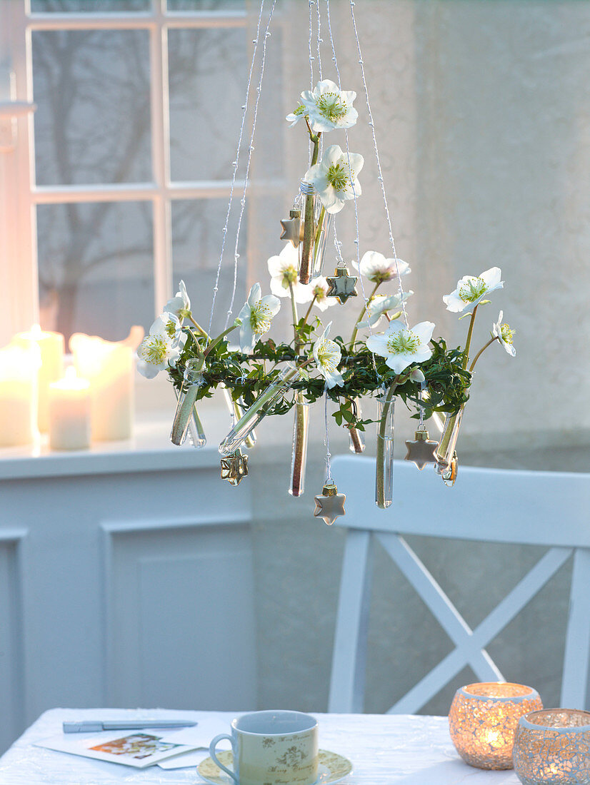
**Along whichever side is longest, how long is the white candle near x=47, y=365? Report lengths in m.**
Roughly 0.173 m.

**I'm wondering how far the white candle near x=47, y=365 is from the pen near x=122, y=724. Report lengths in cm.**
Roughly 95.5 cm in a straight line.

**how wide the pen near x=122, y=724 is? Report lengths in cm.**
It's about 1.0 cm across.

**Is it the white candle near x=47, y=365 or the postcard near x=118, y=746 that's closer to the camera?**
The postcard sits closer.

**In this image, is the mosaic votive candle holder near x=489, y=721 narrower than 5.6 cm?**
Nope.

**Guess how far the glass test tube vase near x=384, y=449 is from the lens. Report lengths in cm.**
The camera is 119.0 cm from the glass test tube vase near x=384, y=449.

